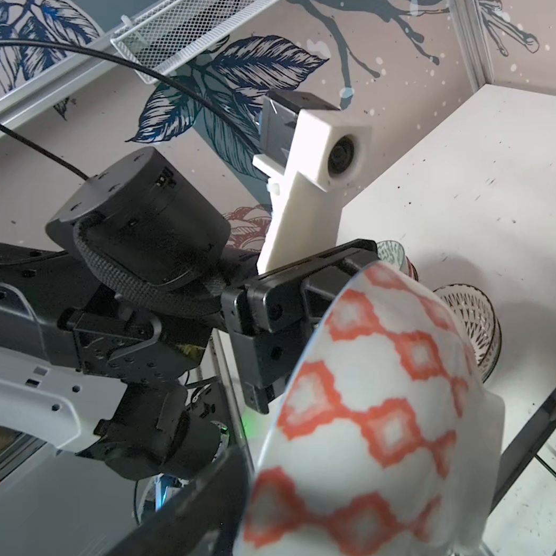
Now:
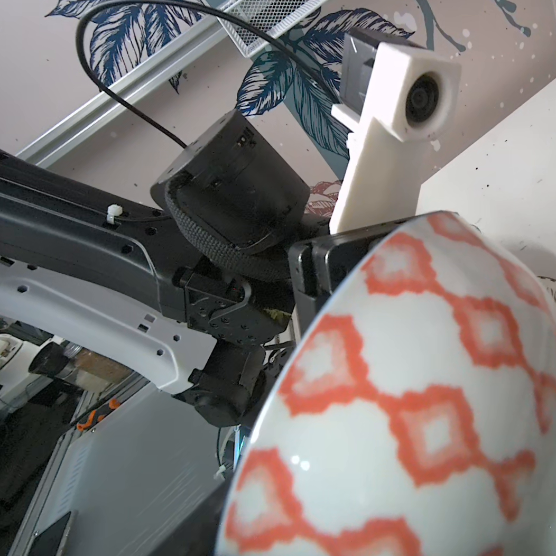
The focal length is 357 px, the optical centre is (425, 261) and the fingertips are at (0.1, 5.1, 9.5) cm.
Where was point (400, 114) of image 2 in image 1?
[323, 171]
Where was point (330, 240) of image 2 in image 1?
[262, 282]
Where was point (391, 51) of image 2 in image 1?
[312, 118]
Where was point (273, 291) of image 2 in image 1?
[188, 326]
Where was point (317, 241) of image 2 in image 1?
[250, 284]
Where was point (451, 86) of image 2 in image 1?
[365, 142]
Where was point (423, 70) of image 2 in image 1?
[342, 134]
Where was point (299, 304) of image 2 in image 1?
[237, 343]
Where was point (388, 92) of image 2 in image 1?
[311, 154]
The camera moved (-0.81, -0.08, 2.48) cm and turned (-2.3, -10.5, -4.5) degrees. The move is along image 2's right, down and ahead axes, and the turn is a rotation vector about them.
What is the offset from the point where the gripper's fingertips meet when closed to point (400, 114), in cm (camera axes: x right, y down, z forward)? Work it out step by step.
In image 1: (323, 171)
Lens distortion: small, but non-square pixels can throw off triangulation
Depth by eye ≈ 14.5 cm
Right of the camera ≈ -1.0 cm
Down from the camera ≈ -5.6 cm
From the fingertips = (right, down, depth) - fingertips = (-1.0, -5.6, 14.5) - (0.1, 5.1, 9.5) = (-1.1, -10.7, 5.0) cm
Between the fingers? no
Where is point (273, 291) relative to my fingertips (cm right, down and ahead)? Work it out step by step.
In image 1: (188, 326)
Lens distortion: small
Corrected for the turn = (188, 326) rotated by (2.3, 10.5, 4.5) degrees = (271, 291)
Disparity in x = 271 - 273 = -2 px, too small to triangulate
Depth by eye ≈ 25.0 cm
Right of the camera = (x - centre x) × depth / focal length = (273 - 425) × 25.0 / 357 = -10.6 cm
Down from the camera = (y - centre y) × depth / focal length = (291 - 261) × 25.0 / 357 = 2.1 cm
From the fingertips = (right, down, depth) - fingertips = (-10.6, 2.1, 25.0) - (0.1, 5.1, 9.5) = (-10.7, -3.0, 15.5) cm
Between the fingers? no
